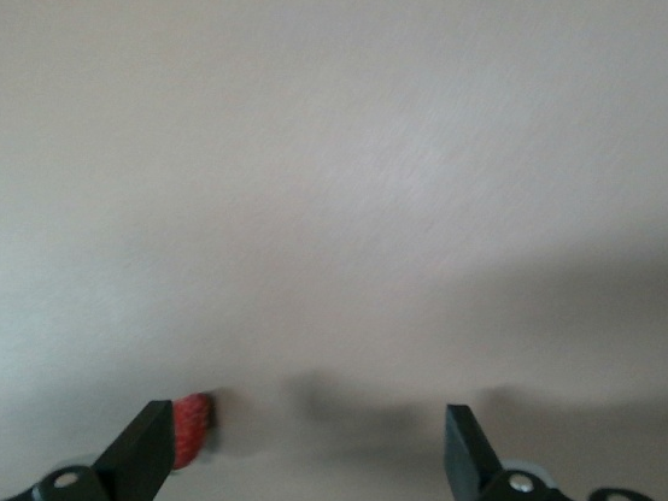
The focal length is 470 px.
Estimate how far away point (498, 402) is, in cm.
16.8
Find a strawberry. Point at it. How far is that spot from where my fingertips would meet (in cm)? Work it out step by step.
Where the fingertips would meet: at (313, 413), depth ≈ 16.4 cm
Strawberry: at (192, 411), depth ≈ 21.9 cm
Ahead = object depth − fingertip depth = 21.9 − 16.4 = 5.5 cm
Right of the fingertips ≈ -6.1 cm
Down from the fingertips ≈ 1.9 cm
Distance = √(ahead² + right² + down²) = √(5.5² + (-6.1)² + 1.9²) = 8.4 cm
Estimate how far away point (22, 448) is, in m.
0.283
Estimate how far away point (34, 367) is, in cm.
27.5
